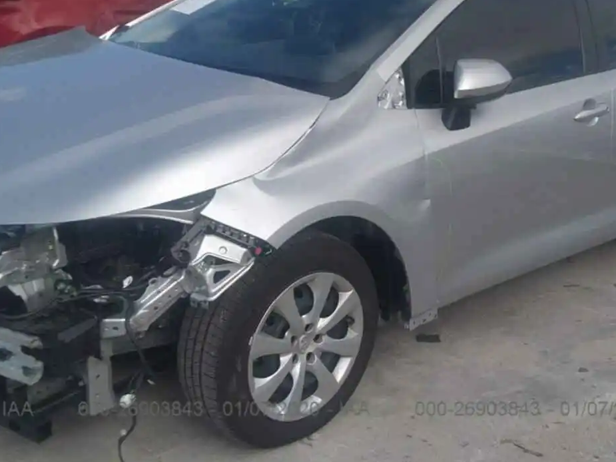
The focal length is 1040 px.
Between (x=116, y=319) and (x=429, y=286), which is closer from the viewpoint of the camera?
(x=116, y=319)

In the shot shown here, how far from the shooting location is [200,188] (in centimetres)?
331

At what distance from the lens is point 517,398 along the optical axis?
4116 mm

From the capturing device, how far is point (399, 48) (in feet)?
13.0

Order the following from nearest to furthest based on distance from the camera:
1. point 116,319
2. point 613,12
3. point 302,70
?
point 116,319, point 302,70, point 613,12

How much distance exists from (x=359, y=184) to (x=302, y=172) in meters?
0.24

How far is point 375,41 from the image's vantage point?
4.03 metres

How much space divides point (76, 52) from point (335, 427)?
6.27ft

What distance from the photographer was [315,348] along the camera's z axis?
367cm

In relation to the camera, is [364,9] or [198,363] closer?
[198,363]

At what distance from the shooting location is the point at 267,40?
4273 mm

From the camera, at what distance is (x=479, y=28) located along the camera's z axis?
4244 mm

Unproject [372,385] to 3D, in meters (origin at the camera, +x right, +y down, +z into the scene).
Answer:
(0.26, 0.62, 4.20)

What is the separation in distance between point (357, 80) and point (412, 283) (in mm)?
795

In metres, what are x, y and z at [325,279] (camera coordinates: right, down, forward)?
(0.06, 0.17, 3.61)

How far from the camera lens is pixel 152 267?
3395 mm

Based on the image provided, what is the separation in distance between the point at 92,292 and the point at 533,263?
205cm

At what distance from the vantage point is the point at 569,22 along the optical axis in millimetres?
4674

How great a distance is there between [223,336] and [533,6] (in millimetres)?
2190

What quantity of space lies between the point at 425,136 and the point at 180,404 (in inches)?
53.9

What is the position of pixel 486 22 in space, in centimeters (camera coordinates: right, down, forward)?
(75, -88, 428)

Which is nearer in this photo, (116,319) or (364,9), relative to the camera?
(116,319)

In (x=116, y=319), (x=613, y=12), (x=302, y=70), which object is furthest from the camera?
(x=613, y=12)
